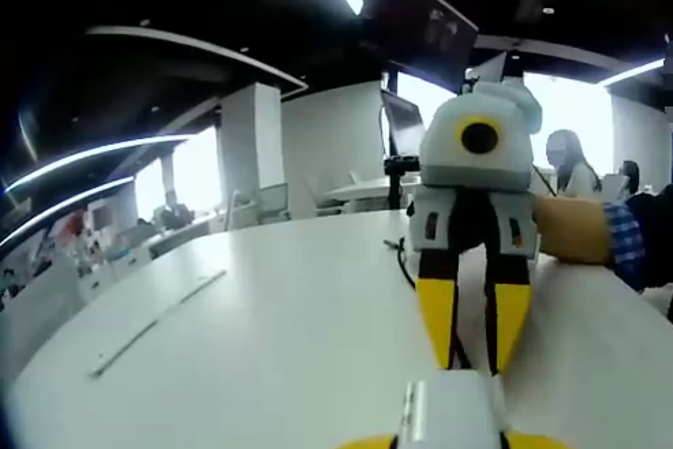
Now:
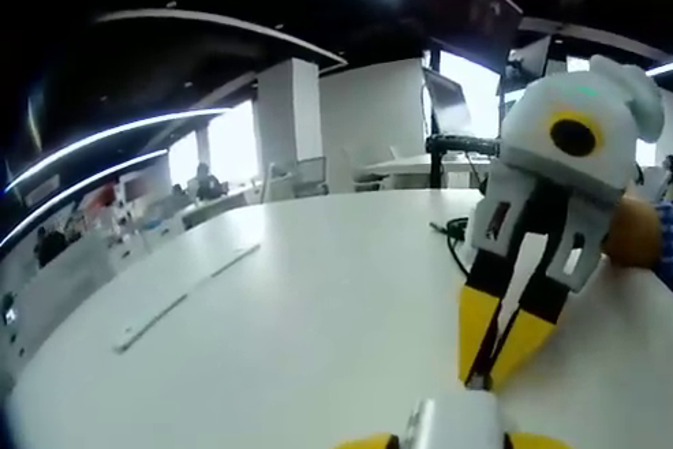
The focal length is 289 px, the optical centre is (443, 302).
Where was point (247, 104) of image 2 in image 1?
[211, 130]
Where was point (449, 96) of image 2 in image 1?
[407, 117]
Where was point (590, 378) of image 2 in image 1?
[557, 370]
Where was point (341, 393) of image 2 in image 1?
[317, 402]
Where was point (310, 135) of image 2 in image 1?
[272, 162]
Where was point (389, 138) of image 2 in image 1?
[349, 162]
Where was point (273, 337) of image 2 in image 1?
[247, 355]
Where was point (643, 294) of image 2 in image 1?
[601, 290]
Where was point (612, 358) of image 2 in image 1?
[577, 350]
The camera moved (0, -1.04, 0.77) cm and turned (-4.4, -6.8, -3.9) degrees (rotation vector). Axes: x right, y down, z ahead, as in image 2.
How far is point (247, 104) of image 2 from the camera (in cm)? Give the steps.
In image 1: (211, 130)
Lens distortion: too large to triangulate
Depth ≈ 344.8 cm
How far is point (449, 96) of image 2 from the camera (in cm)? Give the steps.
In image 1: (407, 117)
Lens distortion: too large to triangulate
Depth ≈ 79.6 cm
